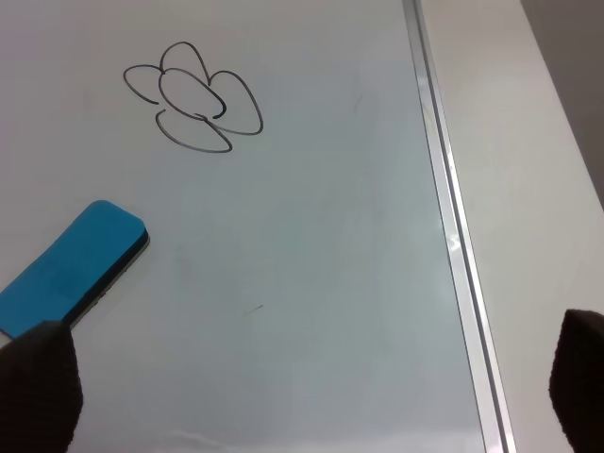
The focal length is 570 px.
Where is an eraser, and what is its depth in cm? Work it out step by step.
Position in the image: (71, 269)
Edges: (8, 338), (133, 214)
Span in the image = sqrt((133 - 8)**2 + (338 - 214)**2) = 176 px
Real span ~ 11.8 cm
Distance = focal length * real span / span in the image = 570 * 11.8 / 176 = 38.2 cm
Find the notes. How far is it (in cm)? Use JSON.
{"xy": [192, 97], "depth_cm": 54.9}
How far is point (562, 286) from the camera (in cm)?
43.1
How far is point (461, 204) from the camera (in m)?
0.477
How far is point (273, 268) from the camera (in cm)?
43.4
